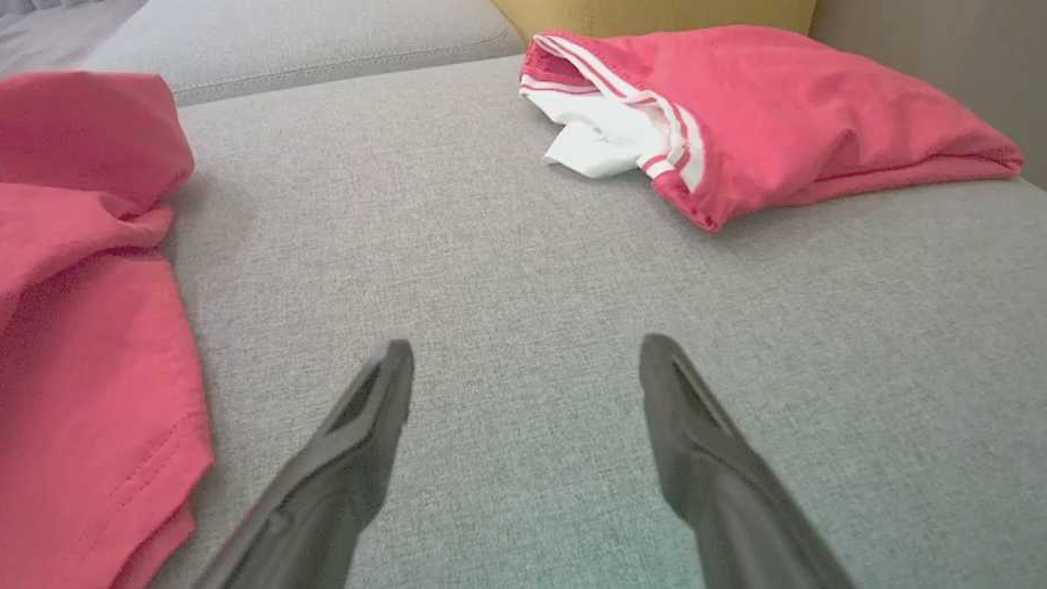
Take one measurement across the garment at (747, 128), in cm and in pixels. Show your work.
True span ~ 21.8 cm
Opposite edges: (560, 133), (982, 122)
Span in the image = sqrt((982 - 560)**2 + (133 - 122)**2) = 422 px
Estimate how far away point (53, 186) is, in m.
0.231
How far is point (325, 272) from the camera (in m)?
0.229
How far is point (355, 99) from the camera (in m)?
0.377
